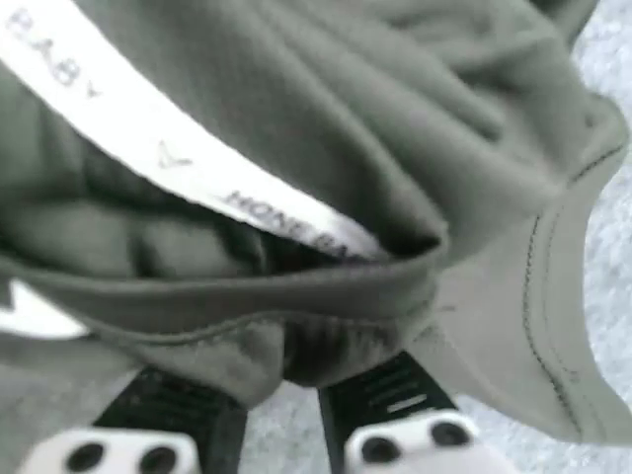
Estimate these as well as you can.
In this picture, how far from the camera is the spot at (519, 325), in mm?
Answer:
145 millimetres
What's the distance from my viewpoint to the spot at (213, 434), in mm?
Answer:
82 millimetres
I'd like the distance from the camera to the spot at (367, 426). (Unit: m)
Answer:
0.083 metres
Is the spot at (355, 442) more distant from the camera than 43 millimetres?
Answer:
yes
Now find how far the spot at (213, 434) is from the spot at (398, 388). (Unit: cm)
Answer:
3.7 centimetres
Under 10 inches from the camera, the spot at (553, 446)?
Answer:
yes
